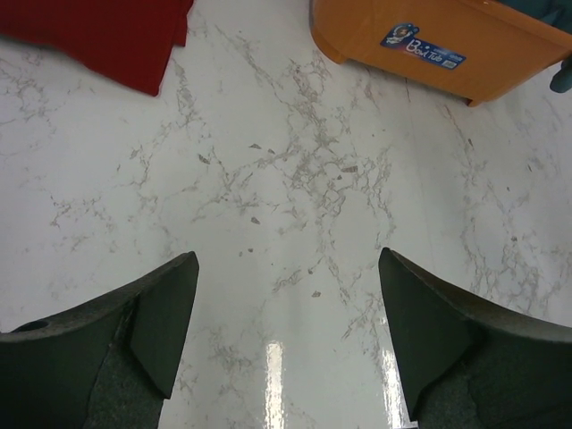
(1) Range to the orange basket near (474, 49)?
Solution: approximately 44.5 cm
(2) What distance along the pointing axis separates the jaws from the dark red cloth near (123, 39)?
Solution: approximately 29.6 cm
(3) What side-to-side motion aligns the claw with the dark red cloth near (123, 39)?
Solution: left by 17.4 cm
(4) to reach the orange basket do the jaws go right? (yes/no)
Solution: yes
